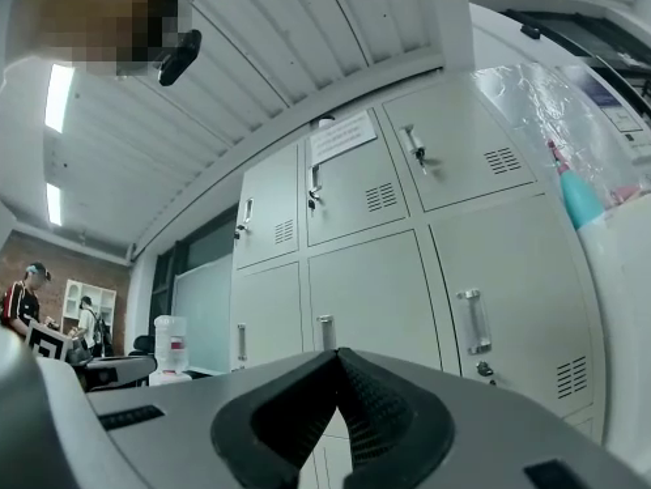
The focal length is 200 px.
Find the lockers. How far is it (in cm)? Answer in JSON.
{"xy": [388, 285], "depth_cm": 38.2}
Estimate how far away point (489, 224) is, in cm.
32.2
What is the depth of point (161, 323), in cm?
123.1
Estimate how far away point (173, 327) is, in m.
1.26
